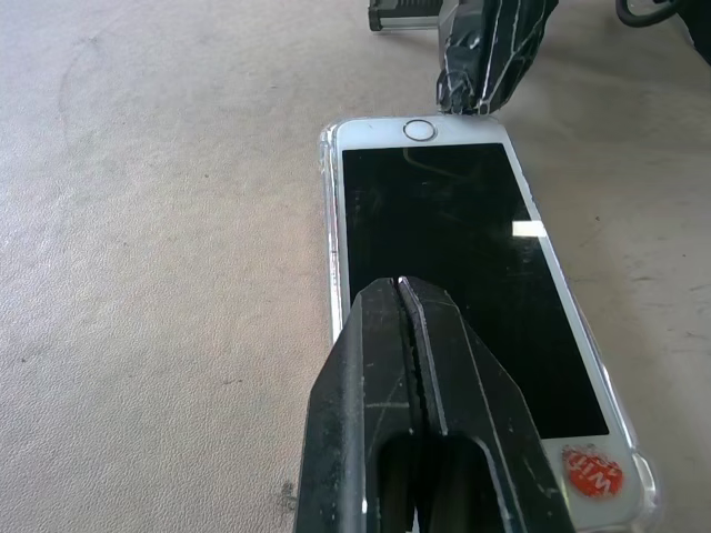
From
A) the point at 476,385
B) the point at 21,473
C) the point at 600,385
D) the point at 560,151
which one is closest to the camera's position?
the point at 476,385

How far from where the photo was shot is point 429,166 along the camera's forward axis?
144 mm

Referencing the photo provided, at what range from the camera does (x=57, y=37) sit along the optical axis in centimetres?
17.4

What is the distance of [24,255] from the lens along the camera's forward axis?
11.8cm

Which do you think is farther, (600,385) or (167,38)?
(167,38)

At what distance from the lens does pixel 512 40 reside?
13.6cm

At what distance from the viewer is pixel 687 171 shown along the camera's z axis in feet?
0.542

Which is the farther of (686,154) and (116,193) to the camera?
(686,154)

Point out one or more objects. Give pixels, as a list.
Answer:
- clear plastic phone case (330, 245)

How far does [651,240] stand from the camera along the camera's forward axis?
0.468ft

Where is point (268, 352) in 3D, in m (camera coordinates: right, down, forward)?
(-0.022, 0.021, 0.108)

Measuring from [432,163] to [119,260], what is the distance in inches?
3.89

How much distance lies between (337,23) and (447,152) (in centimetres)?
10.4

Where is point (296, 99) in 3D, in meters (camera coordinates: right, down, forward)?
(-0.023, -0.066, 0.171)

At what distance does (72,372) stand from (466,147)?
0.131 m

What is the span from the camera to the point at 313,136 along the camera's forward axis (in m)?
0.158

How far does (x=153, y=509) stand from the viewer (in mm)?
87

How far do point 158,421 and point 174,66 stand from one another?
14.1 cm
